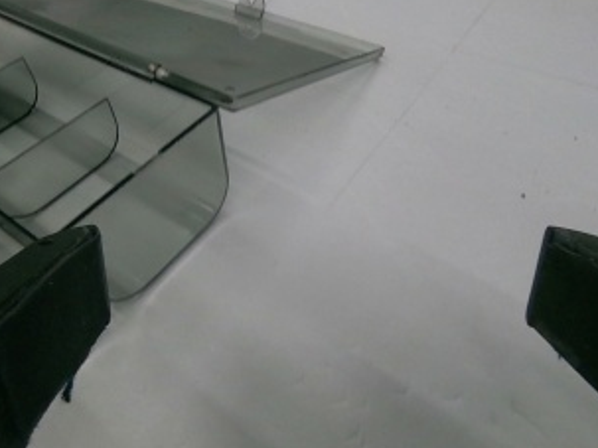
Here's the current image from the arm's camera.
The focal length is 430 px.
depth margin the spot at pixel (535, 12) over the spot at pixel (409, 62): 3 cm
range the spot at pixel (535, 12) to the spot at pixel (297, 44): 15 cm
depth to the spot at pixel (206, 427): 11 cm
